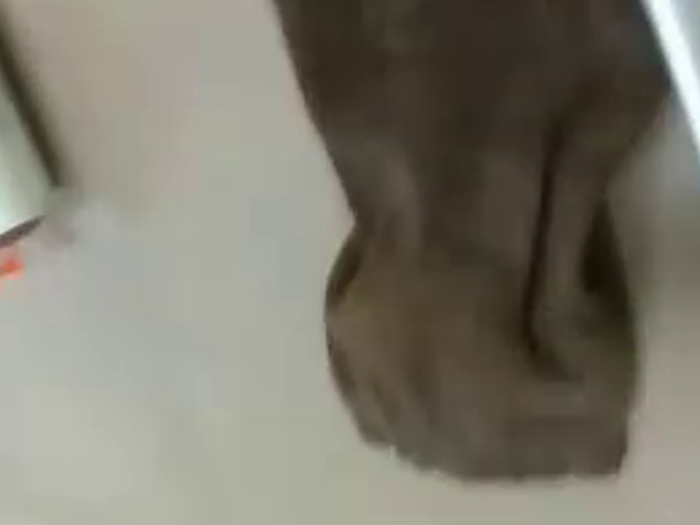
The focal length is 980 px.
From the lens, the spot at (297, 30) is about 28 centimetres away.
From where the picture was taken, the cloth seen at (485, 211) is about 26 centimetres away.
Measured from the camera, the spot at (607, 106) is 24 centimetres away.
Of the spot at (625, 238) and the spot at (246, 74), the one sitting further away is the spot at (246, 74).
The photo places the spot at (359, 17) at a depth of 27 centimetres.
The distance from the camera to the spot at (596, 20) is 24 centimetres.
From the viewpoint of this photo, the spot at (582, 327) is 25 centimetres away.
